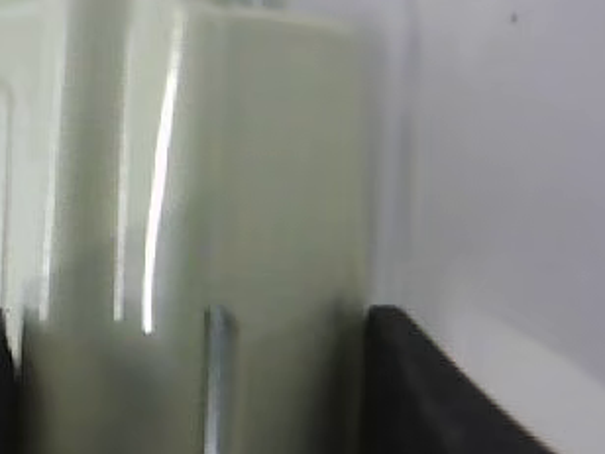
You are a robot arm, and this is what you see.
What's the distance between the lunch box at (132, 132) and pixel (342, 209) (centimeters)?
2.4
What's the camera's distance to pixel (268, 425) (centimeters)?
10.1
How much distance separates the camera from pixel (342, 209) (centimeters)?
10.5
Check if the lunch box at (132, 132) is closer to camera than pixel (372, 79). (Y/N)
Y.
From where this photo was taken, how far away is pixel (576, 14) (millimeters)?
134
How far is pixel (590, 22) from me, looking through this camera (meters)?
0.133
